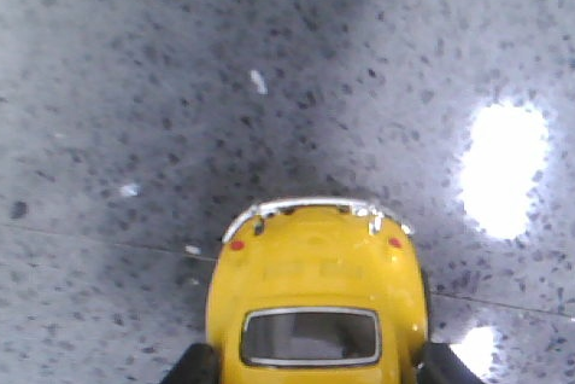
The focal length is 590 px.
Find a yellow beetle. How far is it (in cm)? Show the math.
Location: (318, 303)
Edge pixels: (221, 379), (414, 379)
Span in the image = 414 - 221 = 193 px
True span ≈ 3.3 cm
Depth = focal length · true span / span in the image = 590 · 3.3 / 193 = 10.1 cm
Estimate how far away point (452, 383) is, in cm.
9.4
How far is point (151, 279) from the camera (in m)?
0.14
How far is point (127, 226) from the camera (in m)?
0.14
